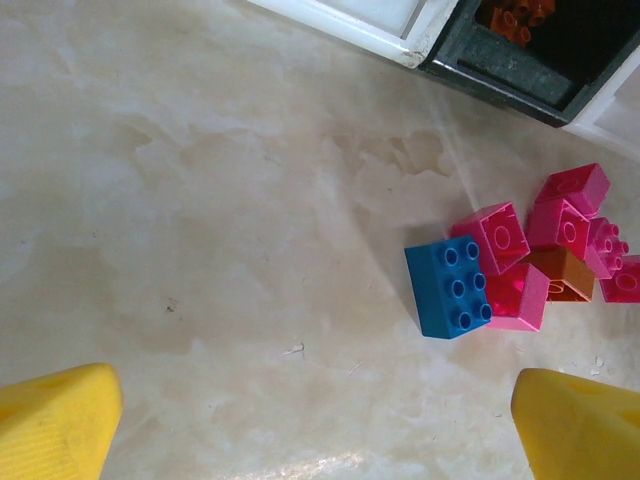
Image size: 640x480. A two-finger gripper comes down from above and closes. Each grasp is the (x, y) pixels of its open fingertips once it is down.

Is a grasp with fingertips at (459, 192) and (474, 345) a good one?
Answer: Yes

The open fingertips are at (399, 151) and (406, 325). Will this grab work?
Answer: No

